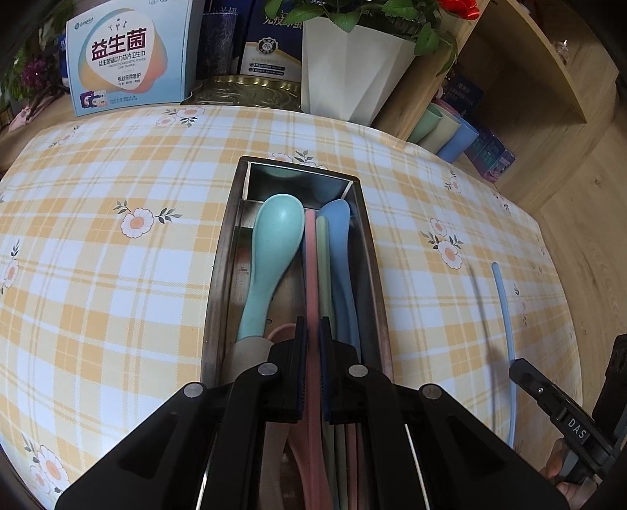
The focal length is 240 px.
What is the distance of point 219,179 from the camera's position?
200mm

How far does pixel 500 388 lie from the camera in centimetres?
17.0

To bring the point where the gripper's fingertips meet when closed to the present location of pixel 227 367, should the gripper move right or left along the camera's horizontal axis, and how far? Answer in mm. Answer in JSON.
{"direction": "left", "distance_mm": 41}

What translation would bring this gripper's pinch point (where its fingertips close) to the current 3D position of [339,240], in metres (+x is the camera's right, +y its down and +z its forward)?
(0.019, -0.049, 0.032)

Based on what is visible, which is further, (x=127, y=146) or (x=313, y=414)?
(x=127, y=146)

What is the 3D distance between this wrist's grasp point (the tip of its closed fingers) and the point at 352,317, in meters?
0.027

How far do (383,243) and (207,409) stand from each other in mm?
194

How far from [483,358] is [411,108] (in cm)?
33.4

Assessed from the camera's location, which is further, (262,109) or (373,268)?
(262,109)

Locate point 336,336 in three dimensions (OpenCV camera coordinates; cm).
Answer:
(1.4, 4.3, 13.3)

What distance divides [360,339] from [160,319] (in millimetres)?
126

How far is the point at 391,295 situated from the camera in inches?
7.44

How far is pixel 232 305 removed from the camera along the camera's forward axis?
142mm

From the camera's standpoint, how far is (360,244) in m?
0.157

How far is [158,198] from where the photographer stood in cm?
17.2

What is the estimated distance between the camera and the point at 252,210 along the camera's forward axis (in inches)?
7.45

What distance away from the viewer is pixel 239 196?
0.146 m

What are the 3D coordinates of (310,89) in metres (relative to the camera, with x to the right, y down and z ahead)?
(-0.002, -0.251, 0.289)

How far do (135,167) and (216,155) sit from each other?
0.088 metres

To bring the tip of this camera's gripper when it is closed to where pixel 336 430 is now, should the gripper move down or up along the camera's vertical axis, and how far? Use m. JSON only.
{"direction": "down", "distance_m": 0.058}

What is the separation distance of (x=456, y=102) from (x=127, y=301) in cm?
79.1

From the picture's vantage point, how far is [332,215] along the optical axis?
172mm

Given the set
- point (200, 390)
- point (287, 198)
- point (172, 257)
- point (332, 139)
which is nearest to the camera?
point (200, 390)

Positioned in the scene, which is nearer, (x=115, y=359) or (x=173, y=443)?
(x=173, y=443)

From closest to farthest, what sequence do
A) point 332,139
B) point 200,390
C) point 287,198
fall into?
point 200,390, point 287,198, point 332,139

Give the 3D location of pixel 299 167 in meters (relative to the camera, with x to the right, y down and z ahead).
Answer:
(-0.009, -0.073, 0.177)

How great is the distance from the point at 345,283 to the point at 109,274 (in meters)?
0.168
